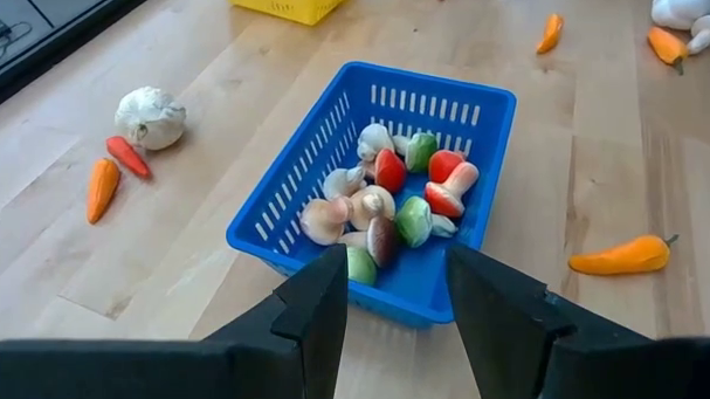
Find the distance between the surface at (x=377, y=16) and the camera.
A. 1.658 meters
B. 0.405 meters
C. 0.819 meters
B
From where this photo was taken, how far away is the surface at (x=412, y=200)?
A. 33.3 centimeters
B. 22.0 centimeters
B
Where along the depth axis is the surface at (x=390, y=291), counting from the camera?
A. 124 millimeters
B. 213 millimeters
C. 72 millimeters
B
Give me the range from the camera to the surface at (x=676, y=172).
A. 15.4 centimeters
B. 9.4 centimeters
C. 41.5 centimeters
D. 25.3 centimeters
D
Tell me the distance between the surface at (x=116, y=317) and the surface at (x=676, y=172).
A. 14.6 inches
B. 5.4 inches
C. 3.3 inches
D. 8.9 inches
A
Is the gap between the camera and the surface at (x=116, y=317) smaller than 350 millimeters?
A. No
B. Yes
B
